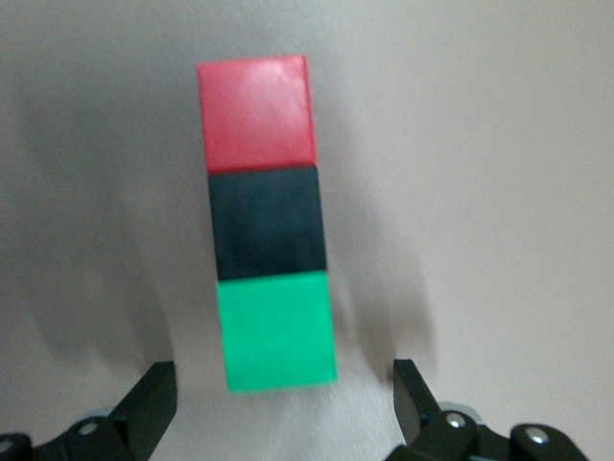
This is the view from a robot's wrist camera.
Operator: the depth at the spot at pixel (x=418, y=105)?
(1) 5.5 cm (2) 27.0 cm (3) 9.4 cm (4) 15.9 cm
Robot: (4) 15.9 cm
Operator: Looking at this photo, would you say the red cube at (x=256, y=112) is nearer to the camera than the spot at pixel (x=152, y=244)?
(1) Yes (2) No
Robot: (1) Yes
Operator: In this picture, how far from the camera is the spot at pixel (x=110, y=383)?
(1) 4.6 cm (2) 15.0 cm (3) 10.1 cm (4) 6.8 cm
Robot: (2) 15.0 cm
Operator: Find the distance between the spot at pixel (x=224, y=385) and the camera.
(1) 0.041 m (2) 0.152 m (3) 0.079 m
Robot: (2) 0.152 m
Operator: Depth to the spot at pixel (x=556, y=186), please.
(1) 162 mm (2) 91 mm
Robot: (1) 162 mm
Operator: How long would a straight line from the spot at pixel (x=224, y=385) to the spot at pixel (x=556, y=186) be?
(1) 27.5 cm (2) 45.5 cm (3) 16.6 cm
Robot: (3) 16.6 cm
